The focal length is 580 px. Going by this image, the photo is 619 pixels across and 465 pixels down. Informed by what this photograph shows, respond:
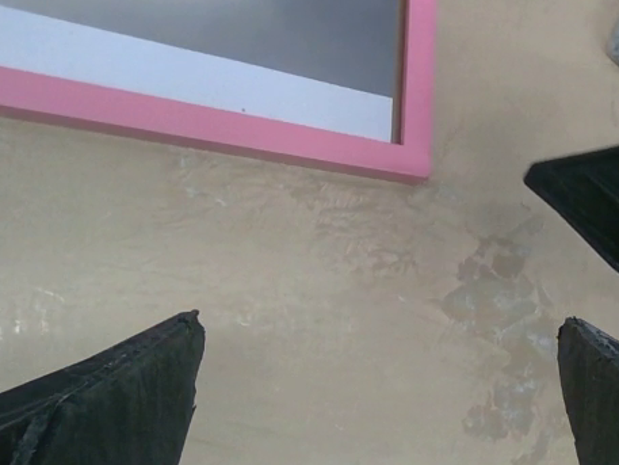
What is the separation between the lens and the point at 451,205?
0.407 m

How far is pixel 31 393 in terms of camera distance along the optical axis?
10.1 cm

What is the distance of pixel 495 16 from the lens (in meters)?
0.443

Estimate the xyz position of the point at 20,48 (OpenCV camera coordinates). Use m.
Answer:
(-0.148, -0.096, 0.332)

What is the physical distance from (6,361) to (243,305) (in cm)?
11.9

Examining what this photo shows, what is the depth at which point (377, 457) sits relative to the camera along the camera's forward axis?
0.366 metres

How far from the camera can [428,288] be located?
1.288ft

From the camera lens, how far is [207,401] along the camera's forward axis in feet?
1.125

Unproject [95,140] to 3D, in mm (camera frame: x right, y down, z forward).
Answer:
(-116, -51, 346)

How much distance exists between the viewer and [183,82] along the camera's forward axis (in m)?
0.354

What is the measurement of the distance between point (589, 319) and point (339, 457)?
0.225 m

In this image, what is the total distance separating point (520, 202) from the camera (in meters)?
0.425

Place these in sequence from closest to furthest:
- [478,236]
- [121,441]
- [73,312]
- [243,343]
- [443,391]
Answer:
[121,441], [73,312], [243,343], [443,391], [478,236]

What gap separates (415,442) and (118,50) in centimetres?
29.7

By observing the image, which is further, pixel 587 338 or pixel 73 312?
pixel 73 312

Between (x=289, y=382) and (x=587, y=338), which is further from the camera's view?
(x=289, y=382)

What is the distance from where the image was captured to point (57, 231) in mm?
334

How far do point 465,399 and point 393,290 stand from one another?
9.2 centimetres

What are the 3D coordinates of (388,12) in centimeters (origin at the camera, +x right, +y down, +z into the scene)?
(5.6, -15.4, 40.3)

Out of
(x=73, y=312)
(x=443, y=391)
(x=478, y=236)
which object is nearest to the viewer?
(x=73, y=312)

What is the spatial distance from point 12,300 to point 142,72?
138mm

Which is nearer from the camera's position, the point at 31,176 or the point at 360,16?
the point at 31,176

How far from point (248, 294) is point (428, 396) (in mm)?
138
